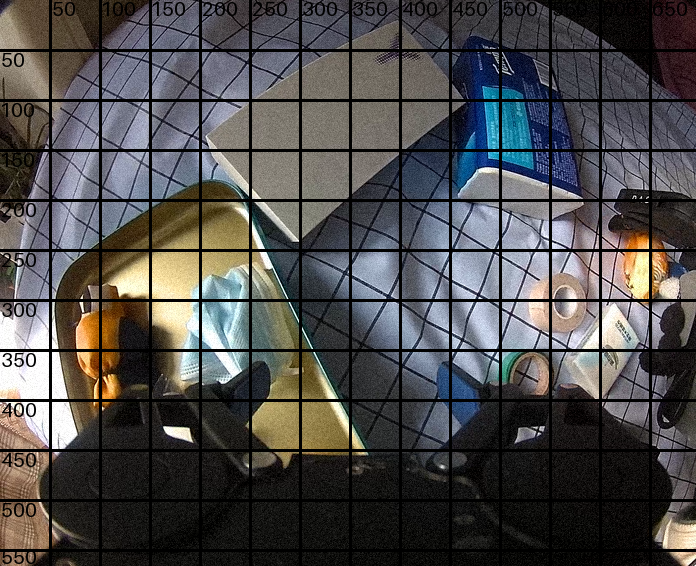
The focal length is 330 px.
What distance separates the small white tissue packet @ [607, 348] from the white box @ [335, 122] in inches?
about 11.2 inches
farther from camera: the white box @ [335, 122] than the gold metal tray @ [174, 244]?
no
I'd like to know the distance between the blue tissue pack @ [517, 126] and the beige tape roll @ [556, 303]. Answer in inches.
about 5.7 inches
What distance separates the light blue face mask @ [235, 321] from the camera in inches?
about 7.3 inches
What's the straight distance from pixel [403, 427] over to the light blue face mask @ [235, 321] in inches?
about 5.5 inches
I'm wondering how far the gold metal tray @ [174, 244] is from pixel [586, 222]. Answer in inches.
about 15.0 inches
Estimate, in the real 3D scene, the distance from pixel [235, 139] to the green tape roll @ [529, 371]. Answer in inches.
about 11.1 inches
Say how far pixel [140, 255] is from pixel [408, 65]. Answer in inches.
about 10.7 inches
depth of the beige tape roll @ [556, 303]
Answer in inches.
about 9.2 inches
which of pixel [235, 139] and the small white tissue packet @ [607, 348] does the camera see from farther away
the small white tissue packet @ [607, 348]
